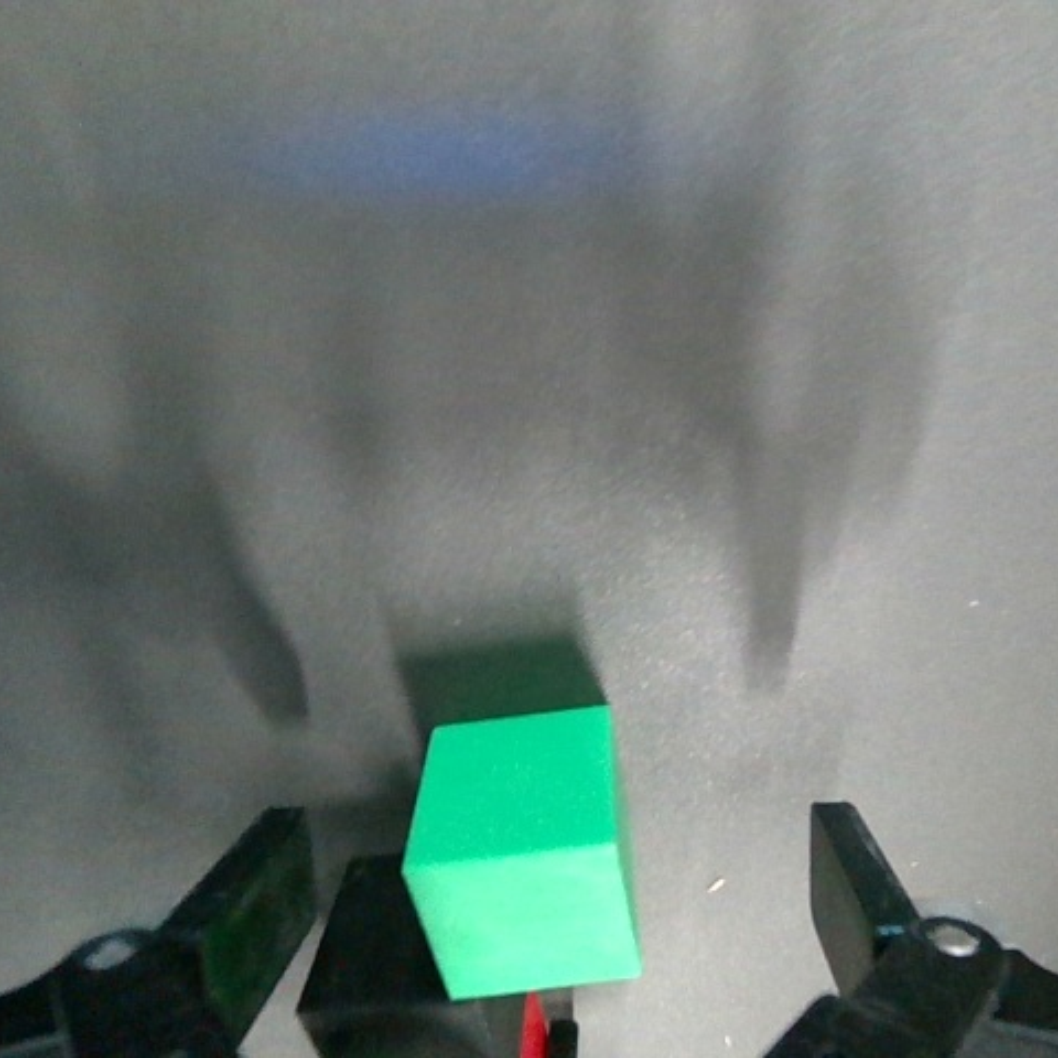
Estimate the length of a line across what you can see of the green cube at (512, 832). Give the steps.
Physical span: about 4.6 cm
Edge pixels: (498, 718), (533, 987)
Apparent span = sqrt((533 - 498)^2 + (987 - 718)^2) = 271 px
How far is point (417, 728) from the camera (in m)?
0.164
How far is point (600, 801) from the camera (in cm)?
13.7
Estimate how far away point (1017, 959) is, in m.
0.106
